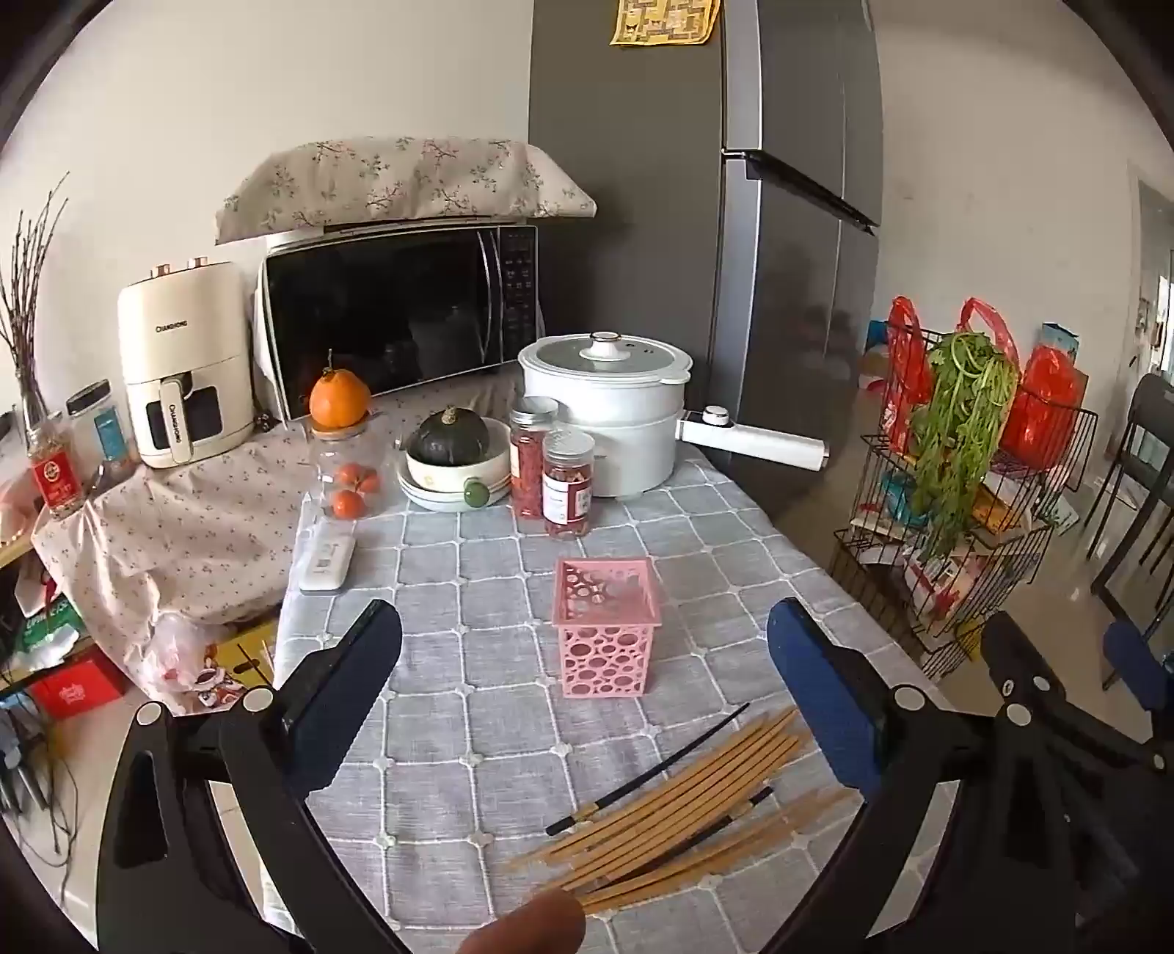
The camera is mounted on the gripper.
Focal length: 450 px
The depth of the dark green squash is 21.3 inches.
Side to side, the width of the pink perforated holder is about 2.7 inches.
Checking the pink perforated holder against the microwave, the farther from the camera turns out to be the microwave.
